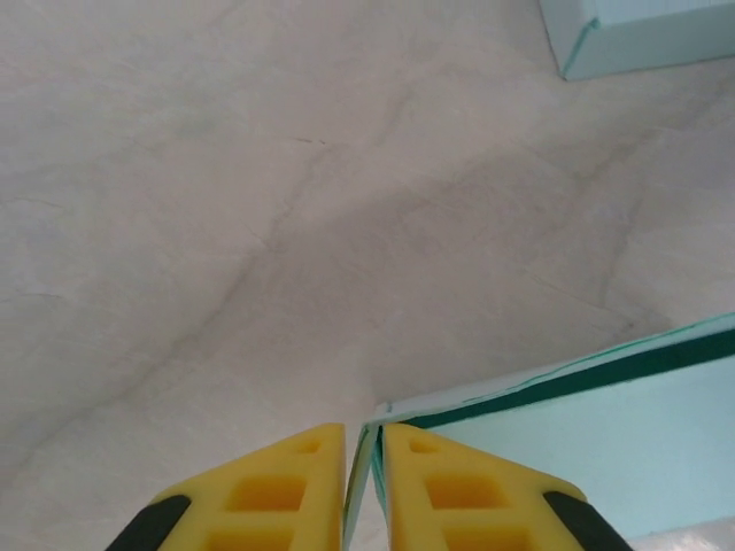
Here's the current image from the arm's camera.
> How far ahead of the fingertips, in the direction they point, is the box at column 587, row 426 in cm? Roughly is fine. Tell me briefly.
Around 2 centimeters to go.
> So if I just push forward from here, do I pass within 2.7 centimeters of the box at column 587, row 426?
No
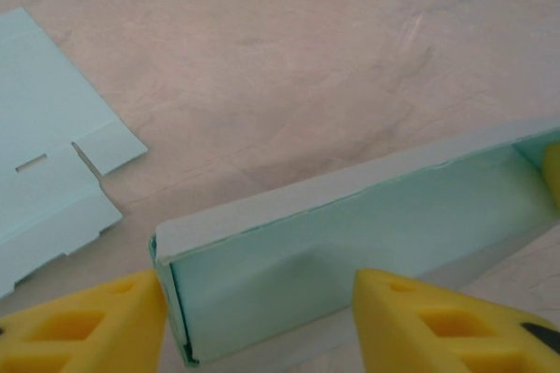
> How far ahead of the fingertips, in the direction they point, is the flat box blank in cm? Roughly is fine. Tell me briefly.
Around 16 centimeters to go.
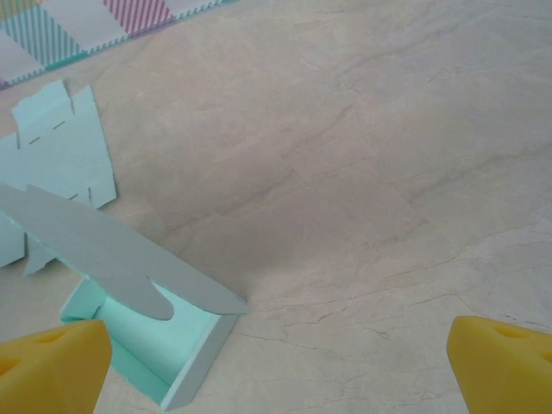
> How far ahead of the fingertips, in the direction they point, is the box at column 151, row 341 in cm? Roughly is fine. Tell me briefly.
Around 17 centimeters to go.
